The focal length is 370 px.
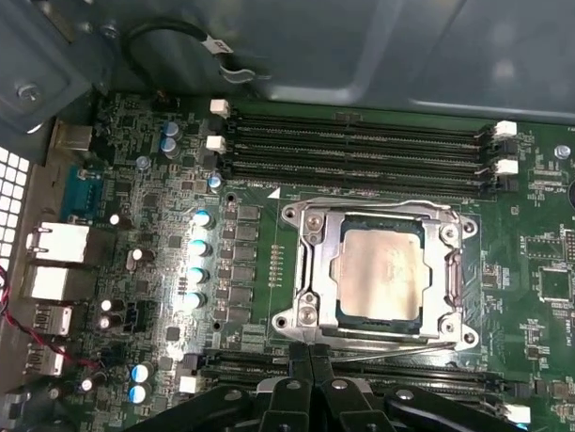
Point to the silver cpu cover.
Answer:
(317, 268)

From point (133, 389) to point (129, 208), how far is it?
3.51 inches

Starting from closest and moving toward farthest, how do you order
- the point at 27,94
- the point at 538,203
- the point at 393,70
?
1. the point at 27,94
2. the point at 393,70
3. the point at 538,203

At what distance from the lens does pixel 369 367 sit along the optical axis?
180 millimetres

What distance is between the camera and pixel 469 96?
192 mm

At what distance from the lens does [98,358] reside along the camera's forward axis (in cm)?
16.8

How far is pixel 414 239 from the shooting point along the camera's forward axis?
0.186 metres

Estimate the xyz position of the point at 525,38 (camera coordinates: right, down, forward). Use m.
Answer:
(0.094, -0.070, 0.147)

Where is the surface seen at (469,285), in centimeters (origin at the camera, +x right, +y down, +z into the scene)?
(9.3, 3.6, 19.0)

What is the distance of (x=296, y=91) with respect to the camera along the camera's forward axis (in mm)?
205

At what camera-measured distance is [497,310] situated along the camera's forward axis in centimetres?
18.8

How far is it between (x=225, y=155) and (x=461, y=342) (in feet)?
0.495

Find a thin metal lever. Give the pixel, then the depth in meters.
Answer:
(399, 352), 0.182 meters

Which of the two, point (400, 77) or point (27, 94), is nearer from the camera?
point (27, 94)

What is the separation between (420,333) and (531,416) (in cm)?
6.7

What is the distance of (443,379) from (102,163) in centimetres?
20.3

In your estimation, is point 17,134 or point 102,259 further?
point 102,259

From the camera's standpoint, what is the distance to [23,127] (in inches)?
5.99

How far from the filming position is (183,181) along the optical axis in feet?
0.654
